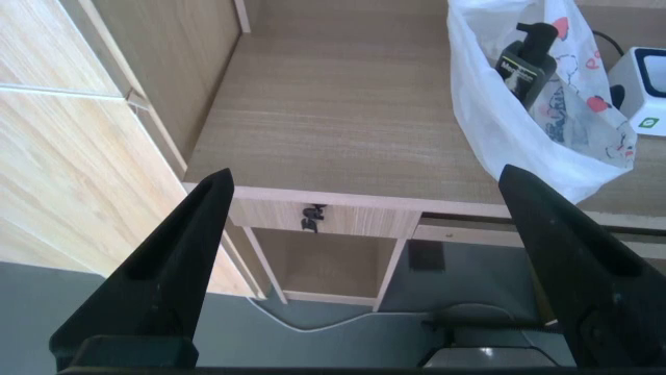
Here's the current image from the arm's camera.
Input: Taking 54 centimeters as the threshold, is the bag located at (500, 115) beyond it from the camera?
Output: No
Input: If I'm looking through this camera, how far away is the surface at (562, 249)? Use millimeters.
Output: 93 millimeters
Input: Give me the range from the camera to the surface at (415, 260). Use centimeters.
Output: 115.1 centimeters
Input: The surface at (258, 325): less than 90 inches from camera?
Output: Yes
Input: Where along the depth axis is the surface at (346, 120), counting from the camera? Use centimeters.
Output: 50.8 centimeters
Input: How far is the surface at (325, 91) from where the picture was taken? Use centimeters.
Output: 54.2 centimeters
